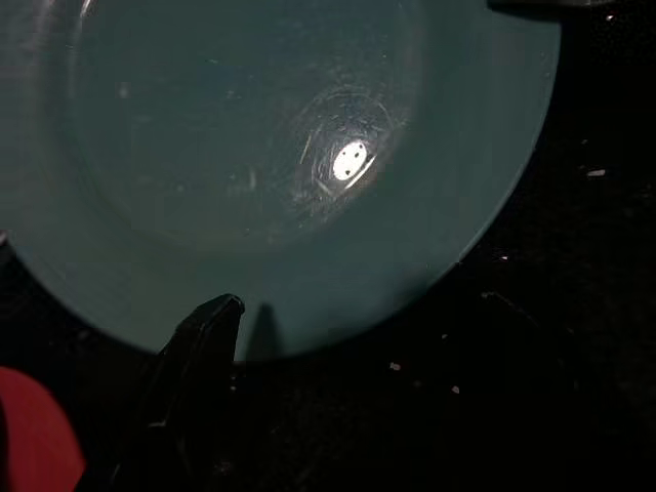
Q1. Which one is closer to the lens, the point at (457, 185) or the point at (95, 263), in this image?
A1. That's the point at (457, 185).

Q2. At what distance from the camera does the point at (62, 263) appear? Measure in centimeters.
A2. That's 14.7 cm.

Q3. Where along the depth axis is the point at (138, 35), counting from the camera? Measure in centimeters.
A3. Approximately 14.7 cm.

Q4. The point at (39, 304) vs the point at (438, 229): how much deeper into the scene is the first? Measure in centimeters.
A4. 5.7 cm, approximately.

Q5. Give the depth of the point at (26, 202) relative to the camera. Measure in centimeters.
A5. Somewhere near 15.3 cm.

